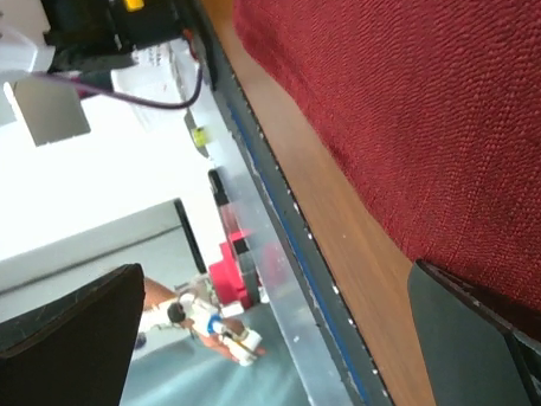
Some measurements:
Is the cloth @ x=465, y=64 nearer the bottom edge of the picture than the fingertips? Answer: no
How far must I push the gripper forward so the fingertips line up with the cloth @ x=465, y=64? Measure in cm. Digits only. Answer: 0.5
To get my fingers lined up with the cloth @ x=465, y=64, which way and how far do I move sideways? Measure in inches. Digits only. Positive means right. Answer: 1.6
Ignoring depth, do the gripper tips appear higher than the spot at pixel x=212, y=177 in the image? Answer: no
